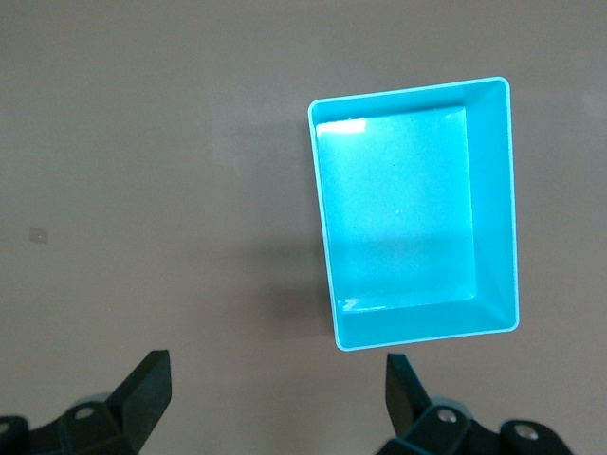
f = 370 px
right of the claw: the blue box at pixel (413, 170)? yes
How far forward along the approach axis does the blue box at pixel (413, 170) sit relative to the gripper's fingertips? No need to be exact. around 40 centimetres
